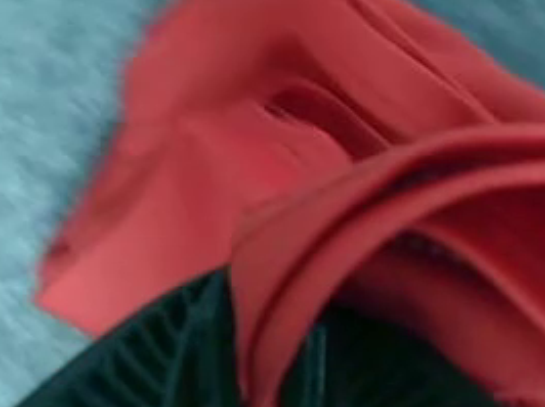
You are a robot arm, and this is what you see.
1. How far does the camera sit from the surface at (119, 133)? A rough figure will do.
10 in
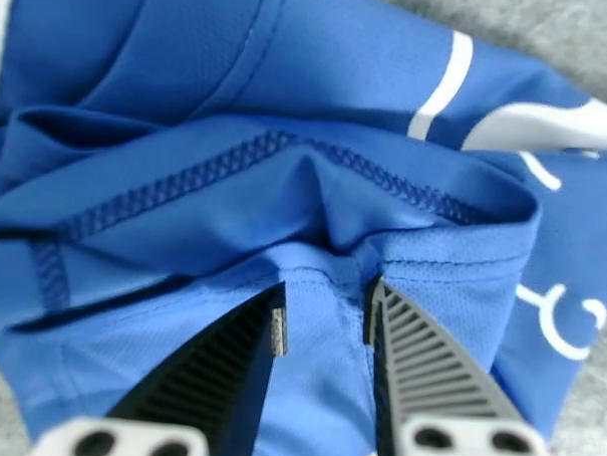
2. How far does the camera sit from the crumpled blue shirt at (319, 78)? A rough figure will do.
4 in
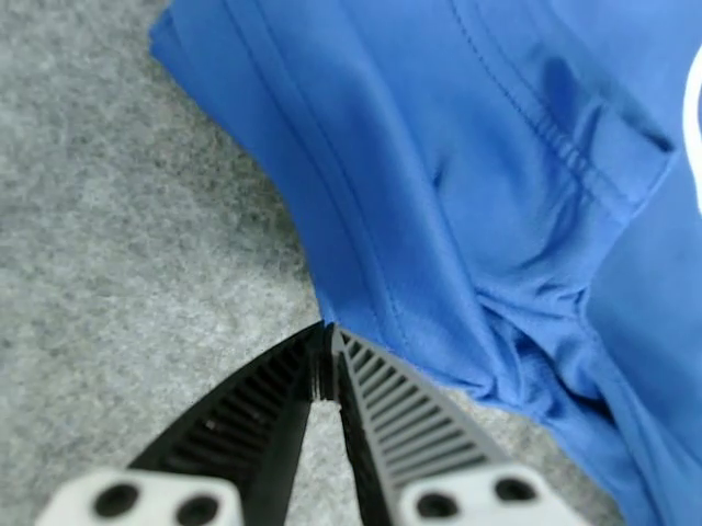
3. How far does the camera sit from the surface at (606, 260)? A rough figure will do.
6 in
